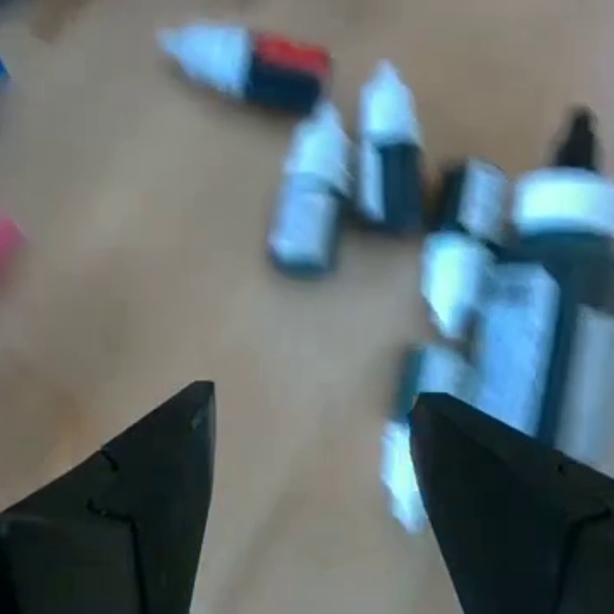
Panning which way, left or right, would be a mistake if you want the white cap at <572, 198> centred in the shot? left
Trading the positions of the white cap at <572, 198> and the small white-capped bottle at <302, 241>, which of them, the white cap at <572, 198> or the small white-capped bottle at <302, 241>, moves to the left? the white cap
